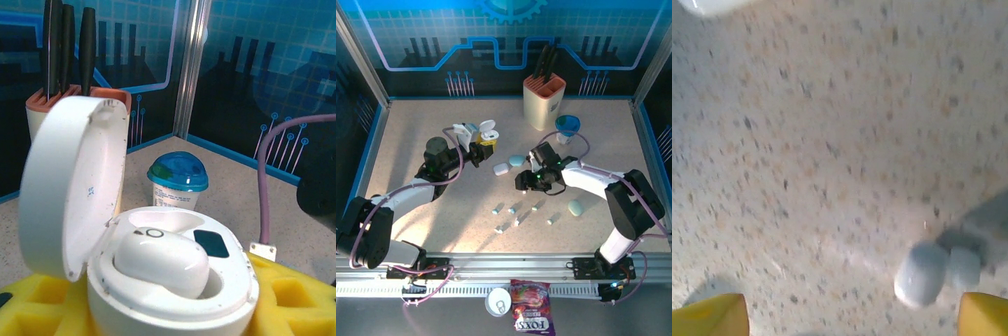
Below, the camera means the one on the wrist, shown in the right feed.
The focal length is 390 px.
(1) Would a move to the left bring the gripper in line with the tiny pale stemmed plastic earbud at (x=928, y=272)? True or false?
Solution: false
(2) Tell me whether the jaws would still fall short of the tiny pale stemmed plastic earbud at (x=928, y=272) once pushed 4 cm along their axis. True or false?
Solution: false
